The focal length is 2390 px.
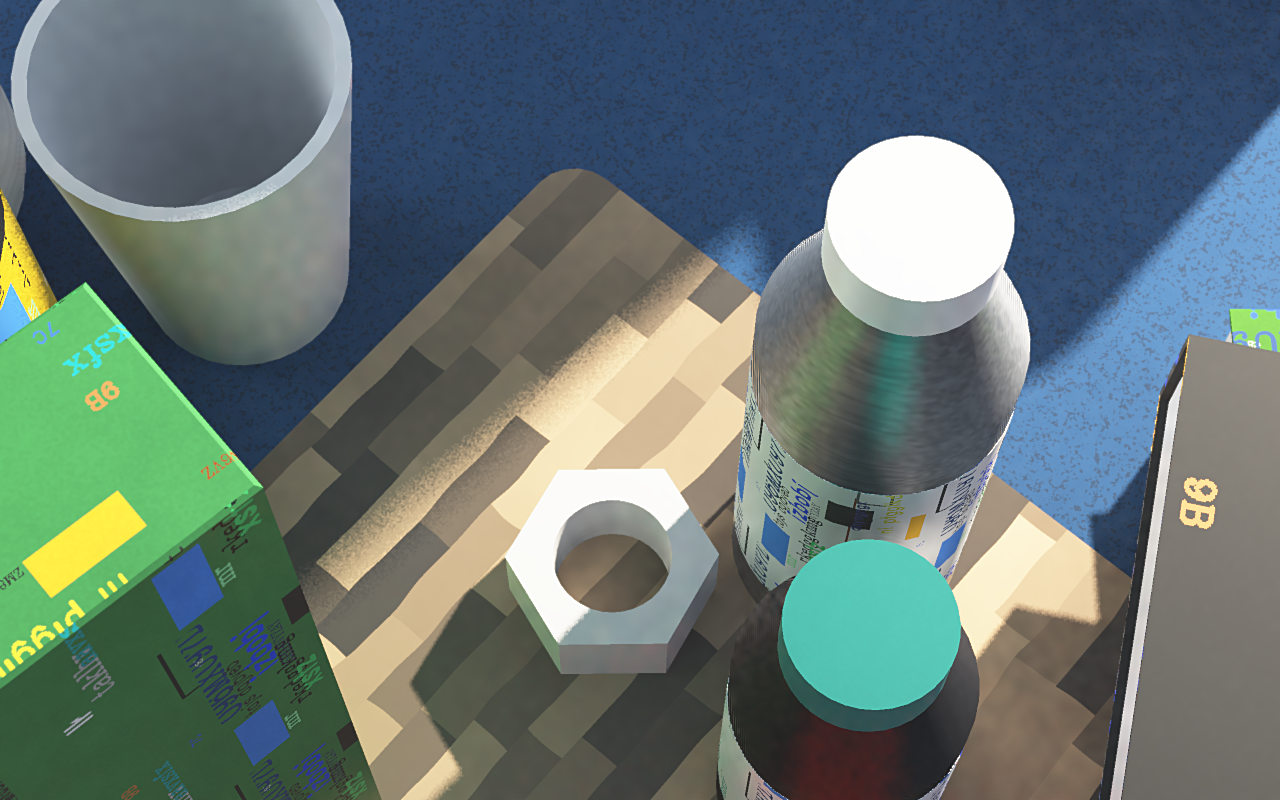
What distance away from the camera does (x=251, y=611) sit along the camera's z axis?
358 mm

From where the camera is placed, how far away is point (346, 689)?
505mm

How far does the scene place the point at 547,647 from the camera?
505mm

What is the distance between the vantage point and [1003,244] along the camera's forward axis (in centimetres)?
38.2

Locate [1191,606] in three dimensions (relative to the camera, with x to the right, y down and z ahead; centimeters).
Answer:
(10.3, 3.9, 44.6)

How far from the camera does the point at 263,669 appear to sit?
1.248 ft

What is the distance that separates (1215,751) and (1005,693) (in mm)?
76

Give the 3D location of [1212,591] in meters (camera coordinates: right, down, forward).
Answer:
(0.107, 0.036, 0.447)

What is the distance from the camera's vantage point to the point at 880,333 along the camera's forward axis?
0.394 meters

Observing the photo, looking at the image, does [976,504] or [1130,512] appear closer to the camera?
[976,504]

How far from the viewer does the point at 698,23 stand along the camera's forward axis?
1.876 feet

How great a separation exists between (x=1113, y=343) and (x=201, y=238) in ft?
0.680

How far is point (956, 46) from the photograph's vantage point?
57.0 centimetres

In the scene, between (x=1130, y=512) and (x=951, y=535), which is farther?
(x=1130, y=512)

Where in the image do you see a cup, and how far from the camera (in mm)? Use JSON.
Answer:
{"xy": [202, 141], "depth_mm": 532}

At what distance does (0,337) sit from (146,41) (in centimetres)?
9.7

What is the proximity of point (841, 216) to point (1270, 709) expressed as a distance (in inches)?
5.17

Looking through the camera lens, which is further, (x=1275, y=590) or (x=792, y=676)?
(x=1275, y=590)
